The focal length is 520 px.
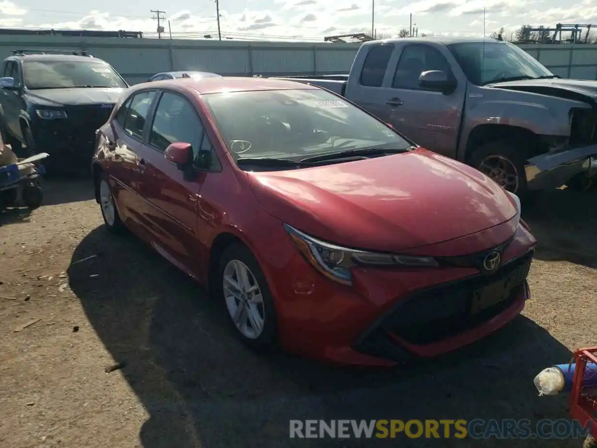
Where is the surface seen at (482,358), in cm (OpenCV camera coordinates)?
(111, 82, 316)

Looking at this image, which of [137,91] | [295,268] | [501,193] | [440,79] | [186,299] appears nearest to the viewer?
[295,268]

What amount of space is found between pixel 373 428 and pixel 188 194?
76.3 inches

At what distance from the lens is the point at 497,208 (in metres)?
3.09

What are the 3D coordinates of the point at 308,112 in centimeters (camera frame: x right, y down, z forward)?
(8, -86, 405)

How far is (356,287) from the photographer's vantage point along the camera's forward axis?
8.44ft

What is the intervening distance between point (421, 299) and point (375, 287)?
255mm

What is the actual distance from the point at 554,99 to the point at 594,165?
0.78 metres

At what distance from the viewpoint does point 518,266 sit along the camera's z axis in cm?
300

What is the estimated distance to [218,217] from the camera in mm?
3230

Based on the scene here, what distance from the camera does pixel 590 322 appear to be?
3.52m

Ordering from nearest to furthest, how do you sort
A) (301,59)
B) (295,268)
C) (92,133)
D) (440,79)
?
1. (295,268)
2. (440,79)
3. (92,133)
4. (301,59)

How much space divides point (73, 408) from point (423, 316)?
1931mm

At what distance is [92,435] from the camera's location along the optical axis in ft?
8.56

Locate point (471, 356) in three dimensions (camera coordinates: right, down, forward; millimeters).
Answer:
(1057, 812, 3182)

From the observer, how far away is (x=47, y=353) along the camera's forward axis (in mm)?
3361

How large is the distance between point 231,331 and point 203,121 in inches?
57.9

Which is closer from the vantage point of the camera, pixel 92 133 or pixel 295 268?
pixel 295 268

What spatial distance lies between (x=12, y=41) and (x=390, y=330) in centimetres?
2196

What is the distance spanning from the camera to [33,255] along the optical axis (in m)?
5.07

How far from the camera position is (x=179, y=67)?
74.9ft

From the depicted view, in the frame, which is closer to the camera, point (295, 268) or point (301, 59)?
point (295, 268)

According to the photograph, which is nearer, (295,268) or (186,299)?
(295,268)
